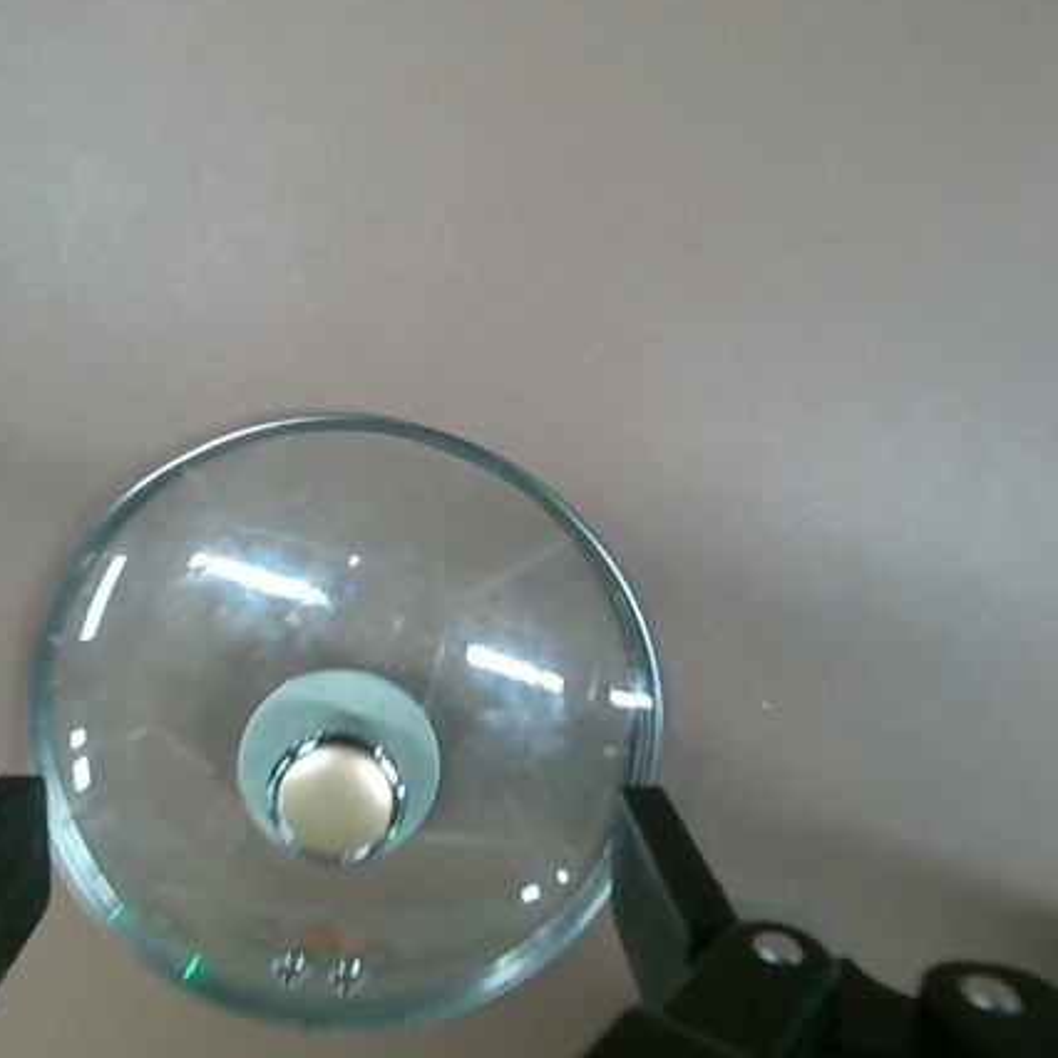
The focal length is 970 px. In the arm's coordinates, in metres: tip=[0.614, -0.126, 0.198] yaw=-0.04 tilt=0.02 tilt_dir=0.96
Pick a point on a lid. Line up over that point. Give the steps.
Lid: pixel (336, 587)
Where the gripper would land: (361, 599)
Error right in the image ≈ -0.009 m
Error up in the image ≈ 0.005 m
Image right, in the arm's axes = (cos(yaw), sin(yaw)) = (cos(-0.04), sin(-0.04)) = (0.999, -0.040)
Image up, in the arm's axes = (-sin(yaw), cos(yaw)) = (0.040, 0.999)
Move = error right × image right + error up × image up = -0.009 × (0.999, -0.040) + 0.005 × (0.040, 0.999) = (-0.009, 0.005) m
Goal = tip + move = (0.614, -0.126) + (-0.009, 0.005) = (0.605, -0.121) m
Length of the move = √((-0.009)² + 0.005²) = 0.010 m
Lined up already (within 0.02 m)? 0.010 < 0.02, so yes
